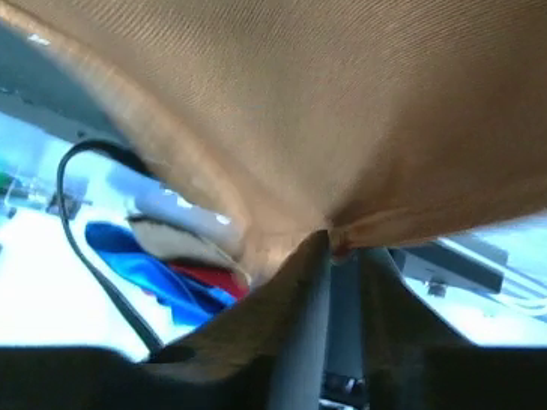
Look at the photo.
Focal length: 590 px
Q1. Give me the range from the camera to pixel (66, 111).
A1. roughly 9.1 inches

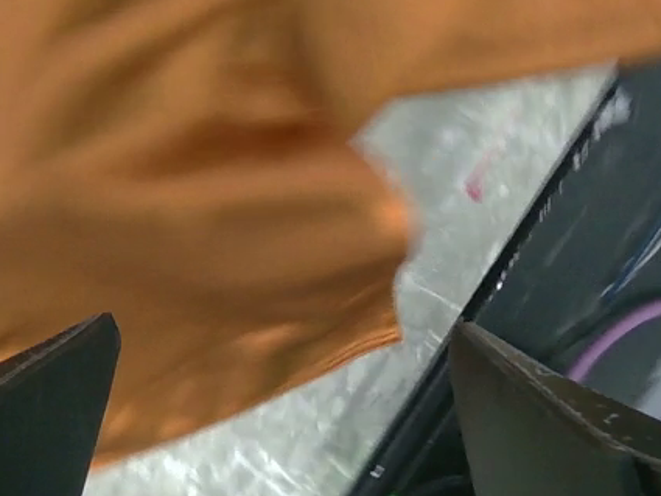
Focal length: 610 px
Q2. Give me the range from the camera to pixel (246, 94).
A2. roughly 9.0 inches

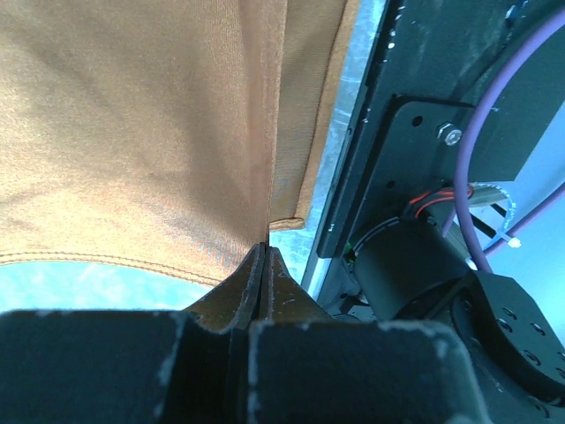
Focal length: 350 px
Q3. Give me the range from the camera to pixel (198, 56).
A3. roughly 5.8 inches

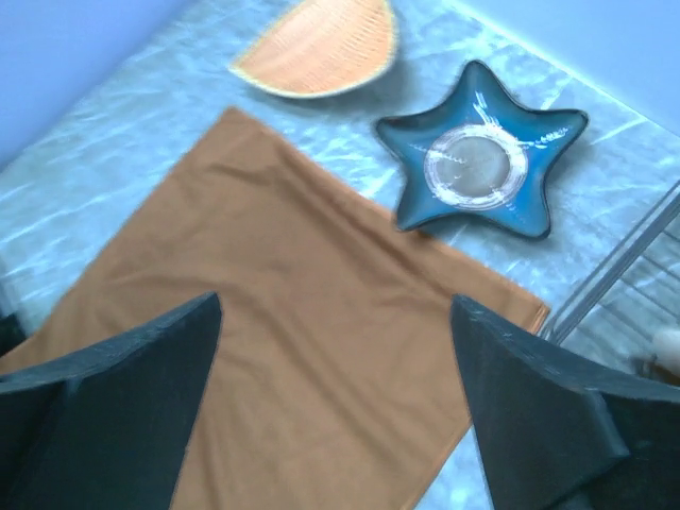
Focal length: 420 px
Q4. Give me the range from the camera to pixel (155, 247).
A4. roughly 21.1 inches

